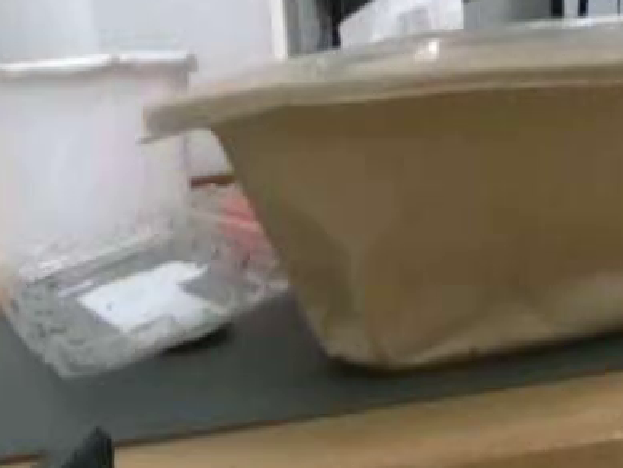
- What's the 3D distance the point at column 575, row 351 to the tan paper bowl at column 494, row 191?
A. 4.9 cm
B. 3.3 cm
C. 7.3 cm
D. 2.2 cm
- A.
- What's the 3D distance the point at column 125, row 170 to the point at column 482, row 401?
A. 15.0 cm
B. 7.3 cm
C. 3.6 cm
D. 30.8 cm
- D.
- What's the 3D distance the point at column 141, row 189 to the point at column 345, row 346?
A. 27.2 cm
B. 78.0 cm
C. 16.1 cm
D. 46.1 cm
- A.
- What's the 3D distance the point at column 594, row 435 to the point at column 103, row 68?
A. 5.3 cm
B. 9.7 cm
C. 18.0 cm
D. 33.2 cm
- D.
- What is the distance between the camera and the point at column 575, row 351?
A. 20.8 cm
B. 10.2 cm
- A.
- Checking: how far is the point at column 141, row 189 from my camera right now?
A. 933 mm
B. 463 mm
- B.
